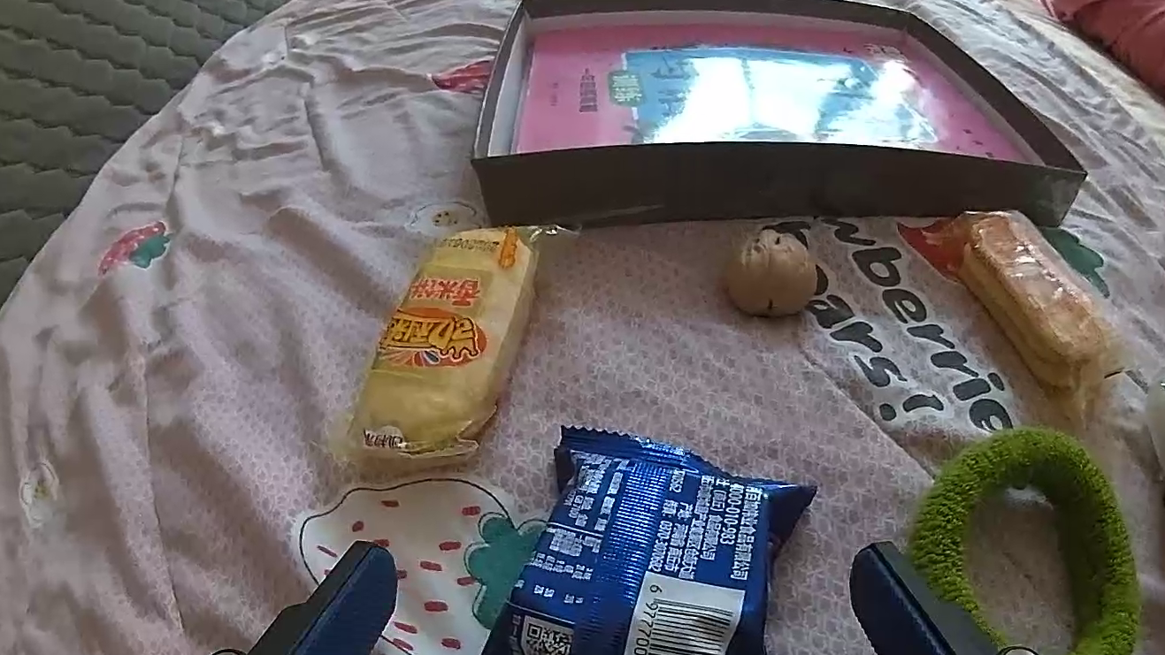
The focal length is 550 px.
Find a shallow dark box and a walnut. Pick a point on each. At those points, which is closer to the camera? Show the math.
Shallow dark box: at (654, 179), depth ≈ 20.1 cm
Walnut: at (771, 275), depth ≈ 17.7 cm
Compare the depths: 17.7 < 20.1
Answer: walnut
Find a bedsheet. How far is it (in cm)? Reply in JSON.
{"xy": [305, 119], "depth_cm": 28.8}
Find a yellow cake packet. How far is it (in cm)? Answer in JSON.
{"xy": [448, 346], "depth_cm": 14.5}
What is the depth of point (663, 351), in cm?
17.4
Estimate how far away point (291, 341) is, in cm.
17.6
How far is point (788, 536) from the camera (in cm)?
13.4
